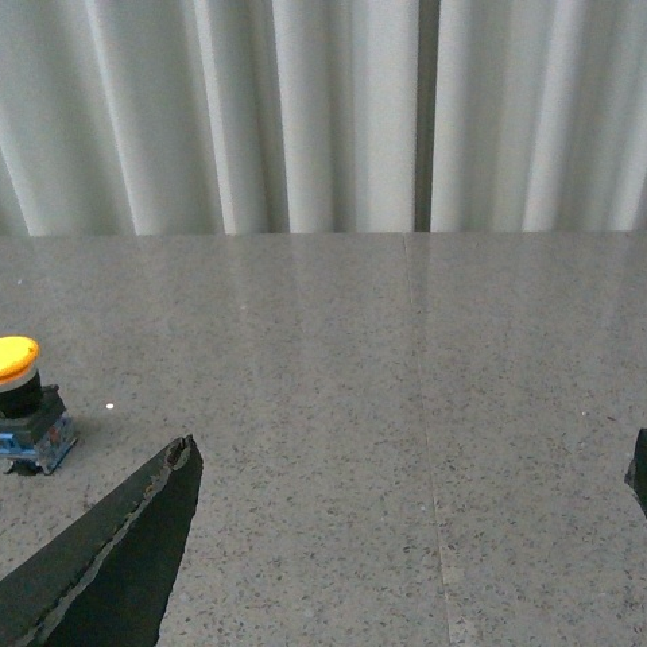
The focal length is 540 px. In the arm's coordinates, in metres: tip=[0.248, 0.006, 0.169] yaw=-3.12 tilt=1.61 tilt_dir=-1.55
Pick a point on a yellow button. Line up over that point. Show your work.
Yellow button: at (14, 405)
Spot straight below the gripper: below the image
Gap right in the image ≈ -0.202 m
Gap up in the image ≈ 0.162 m
Image right, in the arm's axes = (cos(yaw), sin(yaw)) = (cos(-3.12), sin(-3.12)) = (-1.000, -0.022)
Image up, in the arm's axes = (-sin(yaw), cos(yaw)) = (0.022, -1.000)
Move = gap right · image right + gap up · image up = -0.202 · (-1.000, -0.022) + 0.162 · (0.022, -1.000) = (0.206, -0.158) m
New position = tip + move = (0.248, 0.006) + (0.206, -0.158) = (0.454, -0.152) m
Distance to move = √(0.206² + (-0.158)²) = 0.260 m
Lined up already (within 0.02 m)? 0.260 ≥ 0.02, so no
